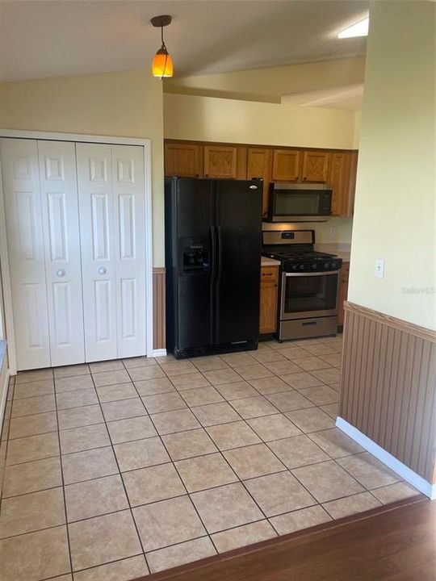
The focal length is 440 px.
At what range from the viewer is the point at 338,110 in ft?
16.9

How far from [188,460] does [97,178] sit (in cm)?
250

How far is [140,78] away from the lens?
12.6 feet

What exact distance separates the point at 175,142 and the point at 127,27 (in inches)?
76.8

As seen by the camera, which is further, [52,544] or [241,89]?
[241,89]

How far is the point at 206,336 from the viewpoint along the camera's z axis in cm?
438

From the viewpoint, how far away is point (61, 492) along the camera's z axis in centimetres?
237

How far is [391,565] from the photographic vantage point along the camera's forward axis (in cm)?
193

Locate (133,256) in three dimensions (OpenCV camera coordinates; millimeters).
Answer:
(-795, -323, 4117)

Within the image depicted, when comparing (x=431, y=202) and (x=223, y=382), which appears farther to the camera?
(x=223, y=382)

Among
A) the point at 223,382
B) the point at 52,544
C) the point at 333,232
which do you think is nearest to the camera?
the point at 52,544

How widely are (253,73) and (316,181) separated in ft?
4.68

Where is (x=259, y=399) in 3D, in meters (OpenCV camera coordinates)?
(0.33, 0.87, 3.49)

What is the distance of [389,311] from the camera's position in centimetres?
255

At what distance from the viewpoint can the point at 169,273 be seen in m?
4.35

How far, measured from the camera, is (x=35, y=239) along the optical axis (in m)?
3.74

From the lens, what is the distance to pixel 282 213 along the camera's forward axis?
504 centimetres

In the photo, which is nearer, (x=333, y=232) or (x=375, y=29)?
(x=375, y=29)

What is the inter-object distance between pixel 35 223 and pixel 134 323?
1284mm

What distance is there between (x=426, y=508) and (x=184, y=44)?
10.9 ft

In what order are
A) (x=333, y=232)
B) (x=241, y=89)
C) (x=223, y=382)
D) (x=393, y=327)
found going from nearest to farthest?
(x=393, y=327) → (x=223, y=382) → (x=241, y=89) → (x=333, y=232)

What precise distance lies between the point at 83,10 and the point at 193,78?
2.62 meters

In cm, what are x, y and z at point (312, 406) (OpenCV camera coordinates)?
(73, 90, 340)
